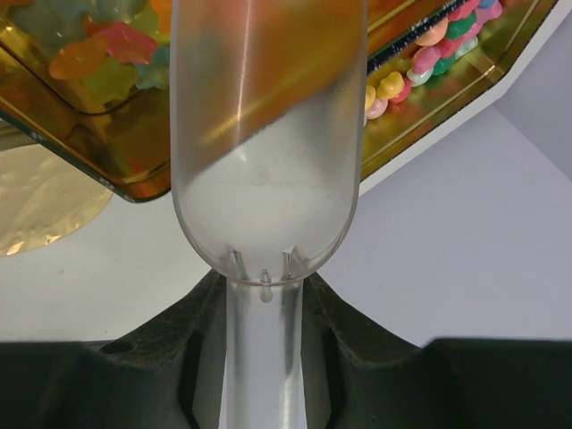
In terms of distance to the camera, which is greater: the point at (240,79) or the point at (164,130)? Tell me briefly. The point at (164,130) is deeper.
Depth estimate for the point at (257,349), please. Tell me briefly. It's 0.118 m away.
Camera distance of the point at (483,37)? Tell me briefly. The point at (483,37) sits about 0.323 m away.
Looking at this photo, what's the depth of the point at (398,216)? Tell me briefly. Looks like 0.672 m.
ok so the point at (113,281) and the point at (69,230), which one is further away from the camera in this shot
Tell me briefly. The point at (113,281) is the more distant one.
